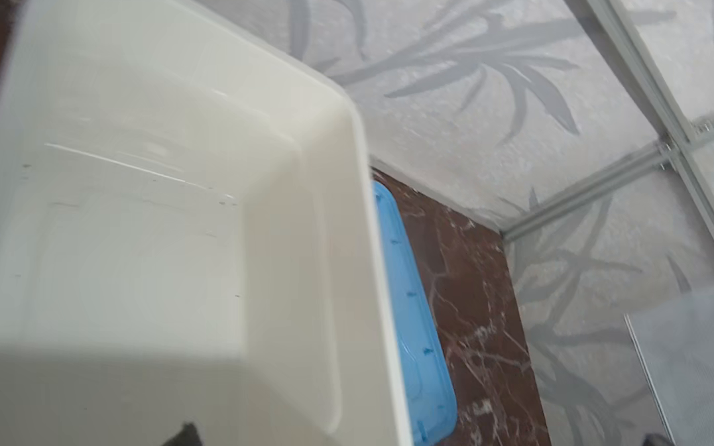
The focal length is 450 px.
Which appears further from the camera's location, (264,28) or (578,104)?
(578,104)

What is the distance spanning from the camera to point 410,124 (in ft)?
2.287

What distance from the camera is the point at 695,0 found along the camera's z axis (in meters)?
0.521

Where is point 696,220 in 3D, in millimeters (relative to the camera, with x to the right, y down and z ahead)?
(597, -4, 709)

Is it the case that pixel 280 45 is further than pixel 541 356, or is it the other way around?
pixel 541 356

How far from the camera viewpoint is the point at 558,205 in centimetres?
89.2

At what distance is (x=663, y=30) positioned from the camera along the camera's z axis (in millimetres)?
555

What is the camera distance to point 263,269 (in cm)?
44.3

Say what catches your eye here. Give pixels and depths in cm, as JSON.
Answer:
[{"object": "blue lid", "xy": [416, 347], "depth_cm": 60.0}, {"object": "white bin", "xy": [127, 258], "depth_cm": 40.5}]

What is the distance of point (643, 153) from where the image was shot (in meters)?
0.778

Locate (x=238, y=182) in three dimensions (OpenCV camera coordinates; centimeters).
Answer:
(-11.5, -3.9, 47.3)

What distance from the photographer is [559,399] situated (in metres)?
0.817

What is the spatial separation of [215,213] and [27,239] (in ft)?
0.487

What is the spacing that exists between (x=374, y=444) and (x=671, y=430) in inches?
22.40

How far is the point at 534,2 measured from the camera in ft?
1.731

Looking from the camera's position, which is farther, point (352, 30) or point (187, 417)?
point (352, 30)

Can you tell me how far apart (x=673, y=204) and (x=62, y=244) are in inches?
34.65

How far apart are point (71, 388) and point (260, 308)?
0.144m
